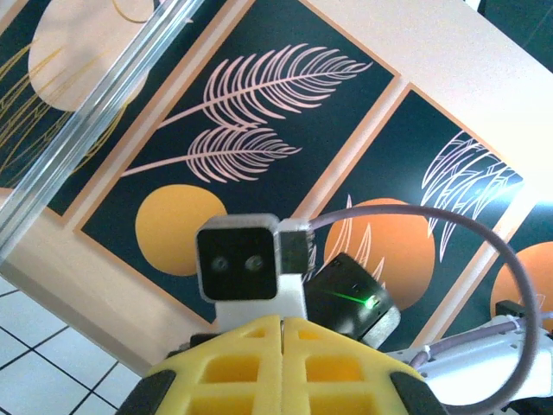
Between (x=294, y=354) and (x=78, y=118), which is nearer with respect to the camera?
(x=294, y=354)

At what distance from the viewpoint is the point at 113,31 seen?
55.8cm

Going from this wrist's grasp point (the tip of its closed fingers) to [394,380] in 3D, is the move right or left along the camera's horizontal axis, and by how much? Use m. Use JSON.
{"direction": "right", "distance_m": 0.020}

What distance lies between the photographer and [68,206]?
64.5 cm

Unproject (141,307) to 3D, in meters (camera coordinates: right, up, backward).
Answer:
(-0.256, -0.188, -0.653)

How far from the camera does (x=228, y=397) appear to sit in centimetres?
5.9

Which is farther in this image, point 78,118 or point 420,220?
point 420,220

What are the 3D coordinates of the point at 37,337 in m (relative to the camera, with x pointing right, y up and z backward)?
(-0.344, -0.186, -0.490)

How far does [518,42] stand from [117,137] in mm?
826

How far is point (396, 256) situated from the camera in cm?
68.4

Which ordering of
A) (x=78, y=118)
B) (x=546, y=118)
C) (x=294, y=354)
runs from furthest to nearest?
(x=546, y=118) > (x=78, y=118) > (x=294, y=354)

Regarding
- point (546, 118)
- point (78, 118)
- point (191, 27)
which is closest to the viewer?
point (78, 118)

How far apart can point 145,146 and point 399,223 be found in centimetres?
52.0

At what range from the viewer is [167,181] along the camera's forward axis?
65.7cm

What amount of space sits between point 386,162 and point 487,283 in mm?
326

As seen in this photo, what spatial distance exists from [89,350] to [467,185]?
0.754 meters

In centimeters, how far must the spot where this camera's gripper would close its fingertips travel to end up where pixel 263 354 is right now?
2.4

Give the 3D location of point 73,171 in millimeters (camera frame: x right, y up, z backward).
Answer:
(-382, 72, -645)

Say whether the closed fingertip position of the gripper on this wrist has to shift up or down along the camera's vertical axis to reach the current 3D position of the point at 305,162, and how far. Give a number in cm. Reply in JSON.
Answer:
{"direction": "up", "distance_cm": 12.7}

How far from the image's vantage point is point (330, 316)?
0.249 meters

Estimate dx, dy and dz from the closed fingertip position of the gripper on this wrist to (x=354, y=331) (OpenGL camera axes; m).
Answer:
(0.057, -0.055, -0.156)

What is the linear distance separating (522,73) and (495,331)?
2.027ft

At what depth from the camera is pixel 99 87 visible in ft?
2.023

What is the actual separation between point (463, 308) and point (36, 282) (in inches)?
33.09

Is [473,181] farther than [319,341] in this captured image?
Yes

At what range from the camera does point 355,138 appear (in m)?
0.676

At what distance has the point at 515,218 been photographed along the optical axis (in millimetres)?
698
